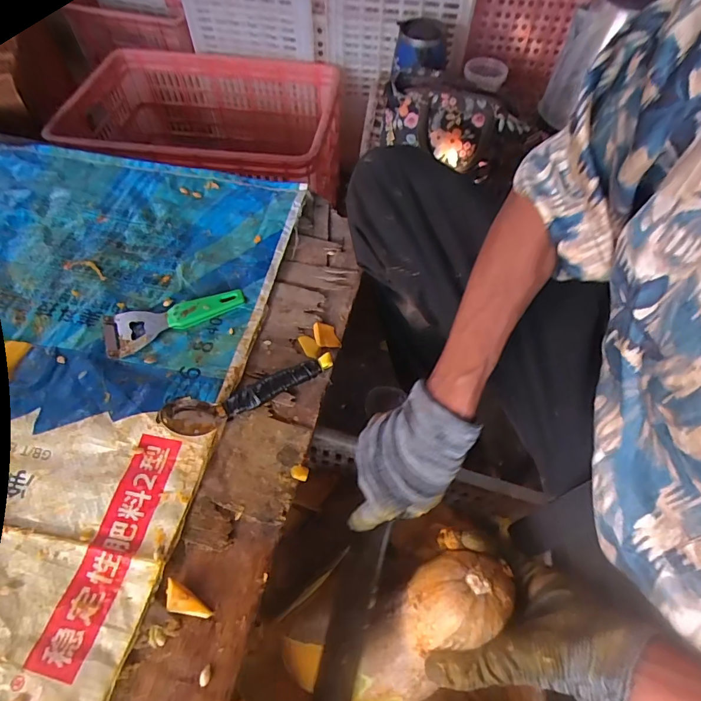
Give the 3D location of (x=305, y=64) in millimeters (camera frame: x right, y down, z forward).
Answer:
(-97, -618, 944)

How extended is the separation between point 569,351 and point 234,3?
92.7 cm

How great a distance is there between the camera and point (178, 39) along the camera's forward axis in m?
1.060

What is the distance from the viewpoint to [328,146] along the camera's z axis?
0.895 metres

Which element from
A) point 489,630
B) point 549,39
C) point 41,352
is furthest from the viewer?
point 549,39

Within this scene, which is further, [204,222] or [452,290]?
[204,222]

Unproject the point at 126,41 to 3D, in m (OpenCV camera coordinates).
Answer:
(-0.532, -0.735, 1.039)

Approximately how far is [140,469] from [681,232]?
0.438 meters

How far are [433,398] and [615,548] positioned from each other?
0.157 m

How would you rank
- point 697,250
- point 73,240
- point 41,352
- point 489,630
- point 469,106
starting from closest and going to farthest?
point 697,250, point 489,630, point 41,352, point 73,240, point 469,106

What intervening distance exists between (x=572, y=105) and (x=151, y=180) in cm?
70.1

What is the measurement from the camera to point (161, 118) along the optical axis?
40.76 inches

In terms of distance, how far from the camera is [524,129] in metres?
0.689

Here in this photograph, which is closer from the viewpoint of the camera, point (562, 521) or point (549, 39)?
point (562, 521)

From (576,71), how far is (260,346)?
2.379 ft

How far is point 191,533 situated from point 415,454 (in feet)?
0.651

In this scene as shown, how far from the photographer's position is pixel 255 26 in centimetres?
89.7

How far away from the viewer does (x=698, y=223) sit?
23.5cm

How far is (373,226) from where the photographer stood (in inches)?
19.20

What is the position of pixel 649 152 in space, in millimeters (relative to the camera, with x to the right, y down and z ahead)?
(168, -111, 245)

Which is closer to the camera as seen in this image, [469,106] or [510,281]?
[510,281]

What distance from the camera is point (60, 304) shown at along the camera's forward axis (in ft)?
1.594

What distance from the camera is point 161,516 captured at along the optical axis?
36.9 cm
